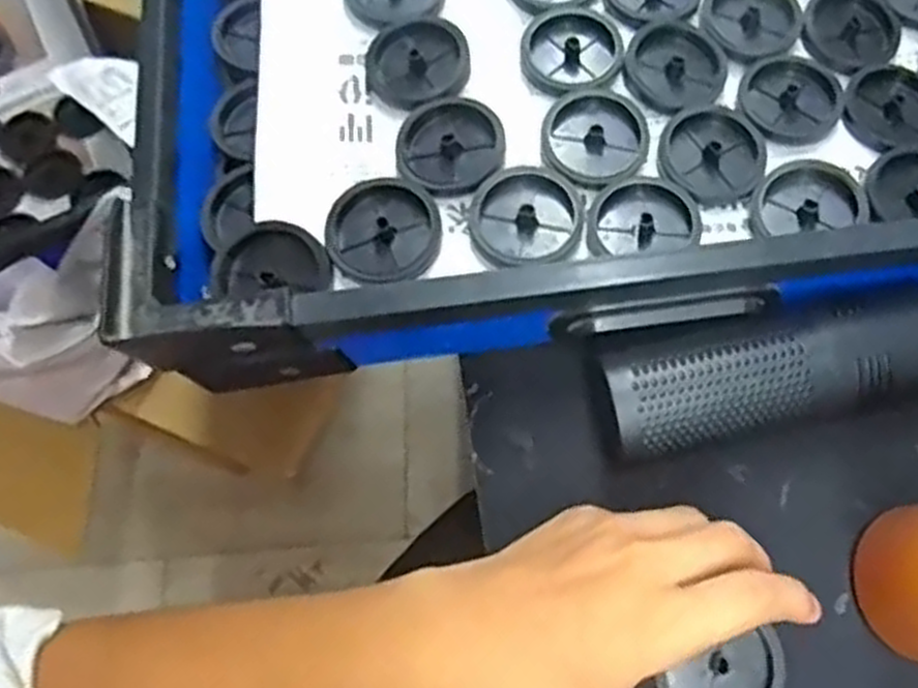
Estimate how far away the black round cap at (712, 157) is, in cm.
40.8
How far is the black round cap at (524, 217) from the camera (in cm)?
39.7
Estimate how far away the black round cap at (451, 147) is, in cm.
40.4
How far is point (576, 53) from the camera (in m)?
0.426
